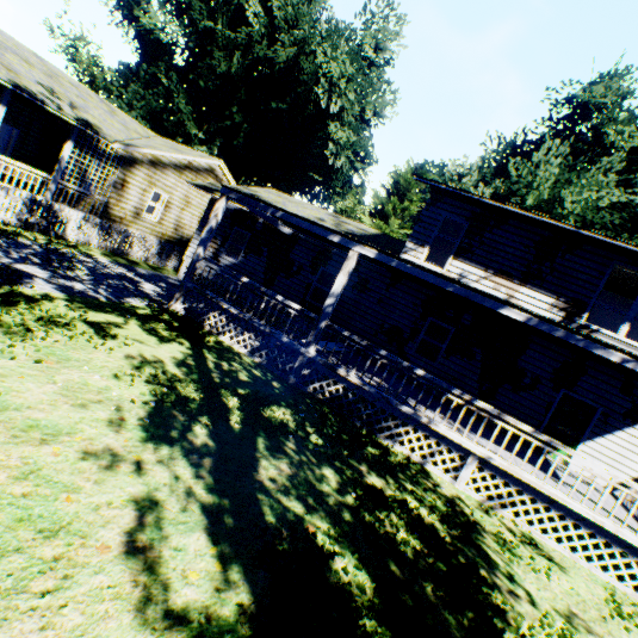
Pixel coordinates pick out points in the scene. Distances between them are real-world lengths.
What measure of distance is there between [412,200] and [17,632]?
32.8m

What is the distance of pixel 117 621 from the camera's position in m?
3.03

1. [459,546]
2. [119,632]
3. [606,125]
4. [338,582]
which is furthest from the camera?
[606,125]

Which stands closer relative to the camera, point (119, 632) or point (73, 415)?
point (119, 632)

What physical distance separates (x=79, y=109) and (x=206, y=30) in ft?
112

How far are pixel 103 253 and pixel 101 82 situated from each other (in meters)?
45.9

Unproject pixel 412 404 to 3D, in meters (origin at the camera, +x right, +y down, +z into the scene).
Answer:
(2.61, 2.40, 10.77)

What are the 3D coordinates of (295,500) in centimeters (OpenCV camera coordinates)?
(-35, 267, 567)

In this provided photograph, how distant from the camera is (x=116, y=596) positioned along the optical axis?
321 centimetres

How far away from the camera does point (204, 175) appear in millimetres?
22213

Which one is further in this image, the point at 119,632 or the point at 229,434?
the point at 229,434

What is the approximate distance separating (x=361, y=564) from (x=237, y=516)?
5.69ft

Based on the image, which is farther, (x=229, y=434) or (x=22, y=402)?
(x=229, y=434)

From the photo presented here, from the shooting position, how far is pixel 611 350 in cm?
823

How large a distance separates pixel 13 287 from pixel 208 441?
5.90 metres

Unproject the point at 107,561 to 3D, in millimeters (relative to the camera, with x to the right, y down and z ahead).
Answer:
(-1892, 2169, 3465)

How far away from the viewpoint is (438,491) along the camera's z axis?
27.7 feet

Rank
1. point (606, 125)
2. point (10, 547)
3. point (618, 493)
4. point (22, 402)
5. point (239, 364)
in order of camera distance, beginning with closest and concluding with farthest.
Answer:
point (10, 547) < point (22, 402) < point (239, 364) < point (618, 493) < point (606, 125)

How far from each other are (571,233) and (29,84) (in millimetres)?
20055

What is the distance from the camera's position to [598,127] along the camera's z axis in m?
28.0

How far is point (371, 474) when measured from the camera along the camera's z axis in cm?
774

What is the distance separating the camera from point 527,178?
2562 centimetres

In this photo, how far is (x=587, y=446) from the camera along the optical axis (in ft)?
40.8
